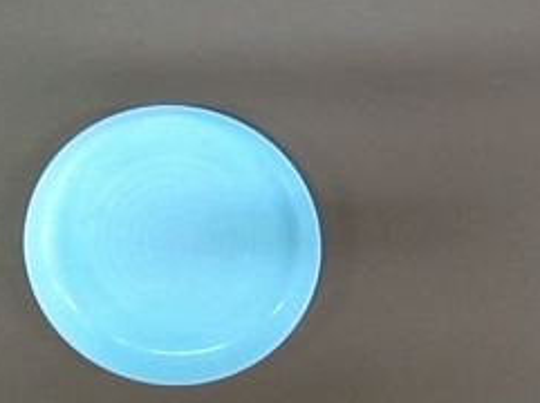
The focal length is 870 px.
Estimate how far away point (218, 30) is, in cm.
52.9
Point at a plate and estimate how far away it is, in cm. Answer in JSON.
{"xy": [171, 222], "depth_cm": 55.5}
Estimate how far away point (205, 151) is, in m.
0.544
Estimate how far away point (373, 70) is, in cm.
53.5
